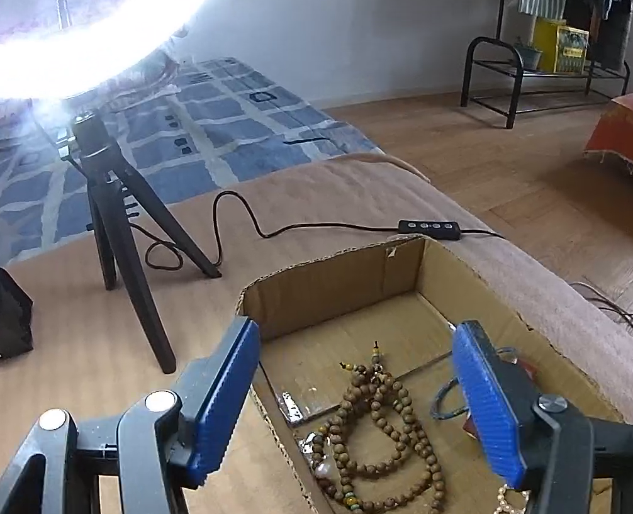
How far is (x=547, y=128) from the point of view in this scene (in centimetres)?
156.9

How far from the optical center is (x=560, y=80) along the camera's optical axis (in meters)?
2.042

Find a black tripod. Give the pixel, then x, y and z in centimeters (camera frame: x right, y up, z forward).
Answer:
[125, 233], at (-14.3, 1.5, 26.5)

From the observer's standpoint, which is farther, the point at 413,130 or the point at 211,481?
the point at 413,130

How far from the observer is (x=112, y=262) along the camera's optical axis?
34.8 cm

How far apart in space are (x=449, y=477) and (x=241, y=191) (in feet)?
1.331

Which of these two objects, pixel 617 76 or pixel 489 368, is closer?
pixel 489 368

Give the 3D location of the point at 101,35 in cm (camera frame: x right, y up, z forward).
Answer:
(-13.6, 13.1, 18.3)

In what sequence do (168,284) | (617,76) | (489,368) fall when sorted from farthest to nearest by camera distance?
(617,76) > (168,284) > (489,368)

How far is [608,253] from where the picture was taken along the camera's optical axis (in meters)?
0.852

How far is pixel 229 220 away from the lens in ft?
1.470

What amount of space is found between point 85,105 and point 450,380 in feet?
1.082

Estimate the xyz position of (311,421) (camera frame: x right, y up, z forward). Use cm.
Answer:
(-0.5, -11.3, 25.0)

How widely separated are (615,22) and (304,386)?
2497 millimetres

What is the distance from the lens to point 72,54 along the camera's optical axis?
184mm

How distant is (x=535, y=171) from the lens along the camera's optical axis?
1215 millimetres

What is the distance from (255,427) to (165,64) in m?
0.940

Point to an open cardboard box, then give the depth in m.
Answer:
[326, 280], 0.300 m

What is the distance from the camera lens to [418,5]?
5.100ft
